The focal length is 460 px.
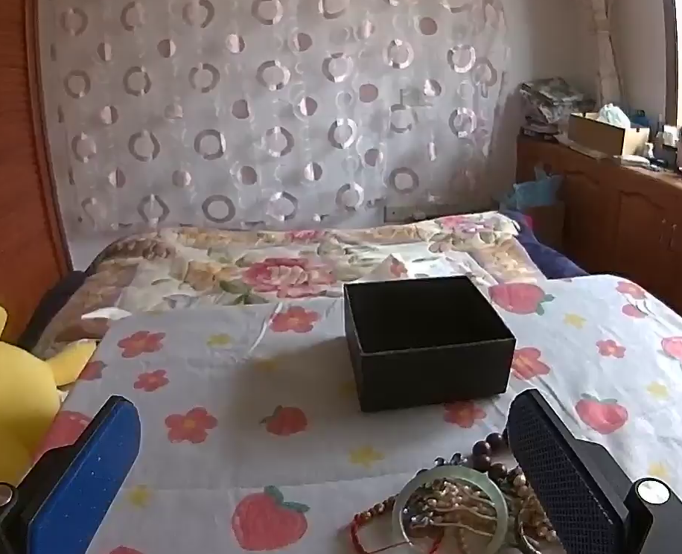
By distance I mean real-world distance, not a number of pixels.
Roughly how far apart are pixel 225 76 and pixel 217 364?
1862 millimetres

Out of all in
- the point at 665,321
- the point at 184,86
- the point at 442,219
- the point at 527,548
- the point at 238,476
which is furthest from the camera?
the point at 184,86

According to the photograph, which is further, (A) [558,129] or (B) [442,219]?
(A) [558,129]

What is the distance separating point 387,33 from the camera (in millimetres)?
1955

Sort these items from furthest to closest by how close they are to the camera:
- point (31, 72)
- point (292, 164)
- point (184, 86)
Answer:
point (292, 164)
point (184, 86)
point (31, 72)

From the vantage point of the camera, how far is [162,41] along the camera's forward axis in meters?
1.81

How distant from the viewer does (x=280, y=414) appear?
35.8cm

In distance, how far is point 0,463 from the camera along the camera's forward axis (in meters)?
0.43

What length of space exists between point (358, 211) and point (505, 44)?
1186mm

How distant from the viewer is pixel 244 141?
2.07 m

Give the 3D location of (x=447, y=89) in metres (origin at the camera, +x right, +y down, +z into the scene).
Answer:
(0.530, -0.921, 2.091)

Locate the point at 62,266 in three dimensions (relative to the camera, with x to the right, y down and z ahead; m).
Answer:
(-0.847, -0.027, 1.211)

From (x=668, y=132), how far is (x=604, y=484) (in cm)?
211.2

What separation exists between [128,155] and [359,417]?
205.9 centimetres

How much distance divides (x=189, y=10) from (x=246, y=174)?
855 mm

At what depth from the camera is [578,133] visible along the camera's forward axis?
179.3cm

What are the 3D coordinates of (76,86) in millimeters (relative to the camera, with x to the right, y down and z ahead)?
(-1266, -916, 1797)

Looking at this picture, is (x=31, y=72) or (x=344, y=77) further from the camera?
(x=344, y=77)

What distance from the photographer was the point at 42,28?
1.64 m

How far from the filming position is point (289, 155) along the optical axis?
2.13 meters

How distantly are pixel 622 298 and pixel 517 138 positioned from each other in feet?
6.56

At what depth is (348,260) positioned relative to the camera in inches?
52.27

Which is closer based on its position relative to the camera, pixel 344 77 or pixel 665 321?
pixel 665 321
